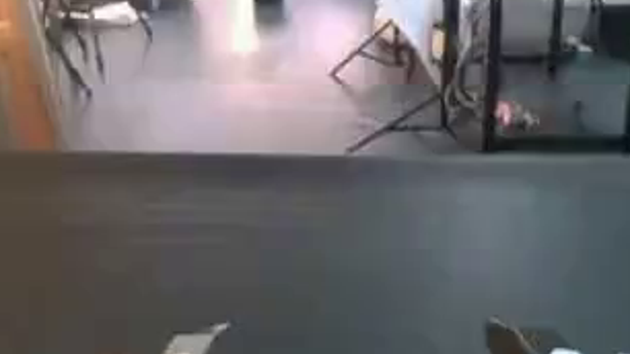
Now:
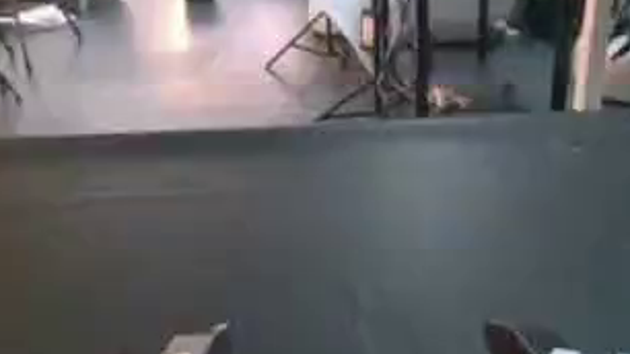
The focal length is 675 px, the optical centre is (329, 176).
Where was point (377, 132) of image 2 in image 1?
[460, 168]
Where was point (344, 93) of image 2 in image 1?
[410, 105]
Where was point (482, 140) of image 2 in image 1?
[572, 184]
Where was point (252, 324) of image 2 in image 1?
out of view
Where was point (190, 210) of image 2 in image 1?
[267, 244]
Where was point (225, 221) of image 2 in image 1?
[303, 258]
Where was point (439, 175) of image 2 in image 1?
[527, 222]
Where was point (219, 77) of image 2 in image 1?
[283, 81]
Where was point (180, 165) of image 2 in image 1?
[256, 192]
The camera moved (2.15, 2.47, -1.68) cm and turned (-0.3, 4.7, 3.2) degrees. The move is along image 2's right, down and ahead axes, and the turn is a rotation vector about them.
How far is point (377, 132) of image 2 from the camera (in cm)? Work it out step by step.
Match in image 1: (460, 168)
Lens distortion: small
With the camera's turn undone = (460, 168) rotated by (0.3, -4.7, -3.2) degrees = (403, 159)
Shift in y = 159 - 132 = 27 px
Pixels from centre = 159 - 176 = -17 px
Depth = (focal length * move down - pixels from centre * move ahead) / shift = (675 * 2.47 - (-17) * (-1.68)) / 27 = (1667.25 - 28.56) / 27 = 1638.69 / 27 = 60.7 cm
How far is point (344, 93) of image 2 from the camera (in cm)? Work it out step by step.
Match in image 1: (410, 105)
Lens distortion: small
With the camera's turn undone = (410, 105) rotated by (0.3, -4.7, -3.2) degrees = (350, 99)
Shift in x = 350 - 344 = 6 px, too small to triangulate
Depth by eye ~ 330.4 cm
